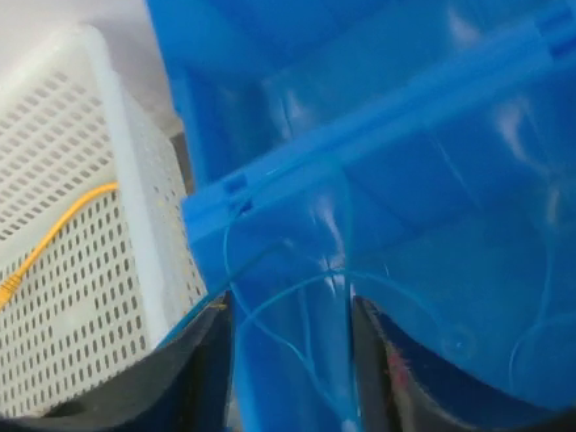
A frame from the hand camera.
Question: Is pixel column 19, row 83 in front of pixel column 297, row 166, as seen from the camera?
A: Yes
B: No
Answer: B

Question: Is pixel column 85, row 409 in front of pixel column 277, row 61, as seen from the camera?
A: No
B: Yes
Answer: B

Question: Is pixel column 117, row 335 in front of pixel column 137, row 401, as seen from the camera?
A: No
B: Yes
Answer: A

Question: Estimate how far from the lens pixel column 315, row 84 is.
A: 85.4 cm
B: 22.5 cm
C: 35.1 cm
D: 54.7 cm
Answer: C

